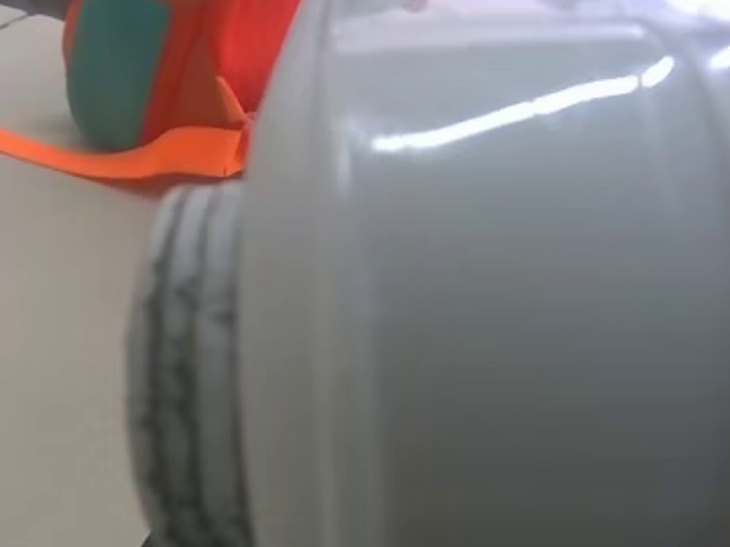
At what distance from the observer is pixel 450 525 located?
0.053 metres

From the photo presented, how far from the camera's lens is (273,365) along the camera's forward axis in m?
0.056

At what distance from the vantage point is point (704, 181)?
0.059 m

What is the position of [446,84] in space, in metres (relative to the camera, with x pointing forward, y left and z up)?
(0.066, -0.007, 0.015)

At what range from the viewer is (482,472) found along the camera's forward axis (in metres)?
0.053

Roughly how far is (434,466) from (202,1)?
30.1 centimetres

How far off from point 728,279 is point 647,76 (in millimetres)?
19

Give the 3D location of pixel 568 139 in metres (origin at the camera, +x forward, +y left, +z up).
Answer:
(0.062, -0.015, 0.010)

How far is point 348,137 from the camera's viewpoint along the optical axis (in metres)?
0.061

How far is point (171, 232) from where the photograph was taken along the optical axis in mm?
60

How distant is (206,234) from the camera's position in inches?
2.32

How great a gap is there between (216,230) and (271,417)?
0.014m

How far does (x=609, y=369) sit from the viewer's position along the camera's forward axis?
0.055 meters

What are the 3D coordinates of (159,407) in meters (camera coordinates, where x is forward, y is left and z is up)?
(0.055, 0.014, -0.009)

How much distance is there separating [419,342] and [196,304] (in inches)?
0.62

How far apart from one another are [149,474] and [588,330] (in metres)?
0.032

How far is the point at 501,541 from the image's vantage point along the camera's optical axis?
0.175 feet

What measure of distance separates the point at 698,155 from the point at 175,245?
0.039 meters
